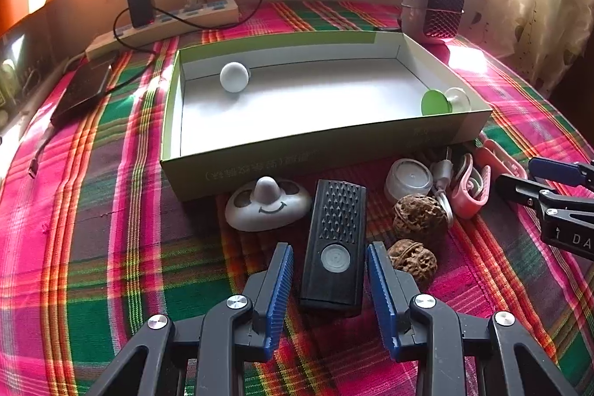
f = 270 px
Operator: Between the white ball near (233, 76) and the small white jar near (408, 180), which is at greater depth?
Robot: the white ball
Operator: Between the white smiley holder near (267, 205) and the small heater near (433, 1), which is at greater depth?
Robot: the small heater
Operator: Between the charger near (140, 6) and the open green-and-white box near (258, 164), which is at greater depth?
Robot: the charger
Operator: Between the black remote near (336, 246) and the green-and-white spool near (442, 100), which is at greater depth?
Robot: the green-and-white spool
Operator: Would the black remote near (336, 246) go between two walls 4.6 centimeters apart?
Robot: yes
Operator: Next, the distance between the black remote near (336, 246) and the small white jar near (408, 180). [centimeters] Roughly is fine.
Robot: 6 centimeters
